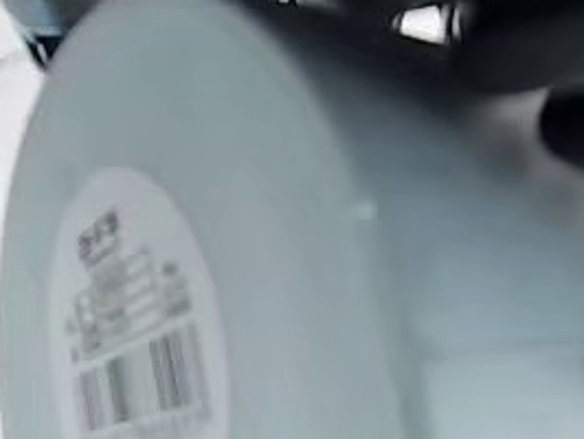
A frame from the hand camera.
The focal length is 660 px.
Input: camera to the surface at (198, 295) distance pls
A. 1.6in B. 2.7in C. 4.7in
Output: B
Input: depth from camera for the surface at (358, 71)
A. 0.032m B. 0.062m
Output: B
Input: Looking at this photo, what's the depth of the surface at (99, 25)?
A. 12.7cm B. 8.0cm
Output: B
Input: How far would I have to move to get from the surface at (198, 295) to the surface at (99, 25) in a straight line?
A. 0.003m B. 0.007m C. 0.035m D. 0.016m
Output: C
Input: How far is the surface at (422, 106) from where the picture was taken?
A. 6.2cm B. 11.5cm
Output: A
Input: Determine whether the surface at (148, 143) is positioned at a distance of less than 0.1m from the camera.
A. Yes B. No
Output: A
